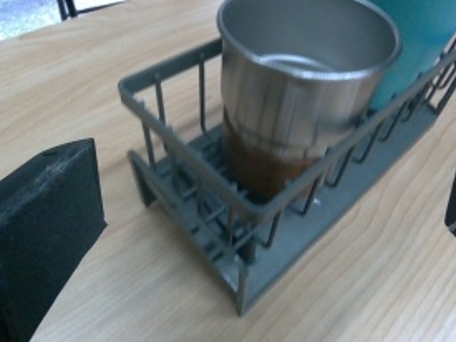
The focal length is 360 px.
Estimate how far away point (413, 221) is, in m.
0.242
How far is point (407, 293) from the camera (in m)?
0.210
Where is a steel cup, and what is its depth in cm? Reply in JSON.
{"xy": [307, 78], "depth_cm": 12.8}
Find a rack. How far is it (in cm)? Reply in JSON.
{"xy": [262, 264], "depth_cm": 19.8}
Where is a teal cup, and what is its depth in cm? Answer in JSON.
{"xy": [422, 0], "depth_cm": 17.9}
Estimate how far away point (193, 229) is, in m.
0.196
